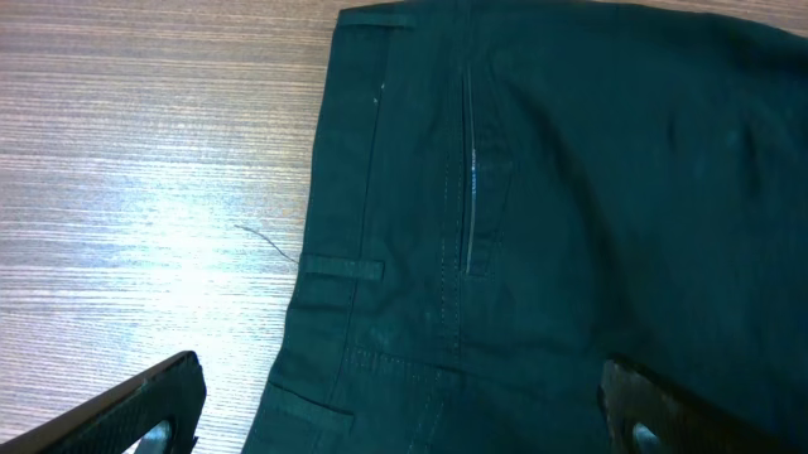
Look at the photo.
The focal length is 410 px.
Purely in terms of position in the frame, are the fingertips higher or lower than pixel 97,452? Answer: Higher.
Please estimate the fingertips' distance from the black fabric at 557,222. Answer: 7.5 inches.
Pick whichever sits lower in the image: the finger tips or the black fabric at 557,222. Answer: The finger tips.
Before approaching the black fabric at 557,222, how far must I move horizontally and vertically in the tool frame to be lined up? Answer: Right 3.8 inches, down 1.5 inches.
